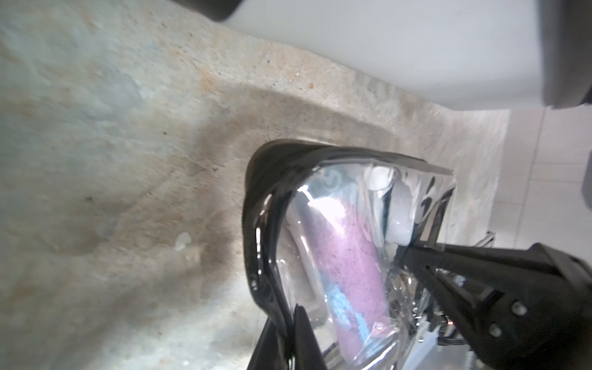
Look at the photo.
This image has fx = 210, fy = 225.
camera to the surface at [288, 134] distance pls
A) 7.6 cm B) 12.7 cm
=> B) 12.7 cm
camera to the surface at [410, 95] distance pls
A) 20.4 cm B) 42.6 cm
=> A) 20.4 cm
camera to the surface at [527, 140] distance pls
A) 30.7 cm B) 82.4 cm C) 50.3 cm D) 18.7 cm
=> C) 50.3 cm
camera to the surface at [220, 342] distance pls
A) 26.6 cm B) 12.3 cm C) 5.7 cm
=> B) 12.3 cm
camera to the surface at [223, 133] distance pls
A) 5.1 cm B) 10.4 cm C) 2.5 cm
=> B) 10.4 cm
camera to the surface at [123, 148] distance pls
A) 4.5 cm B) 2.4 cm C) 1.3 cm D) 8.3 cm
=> D) 8.3 cm
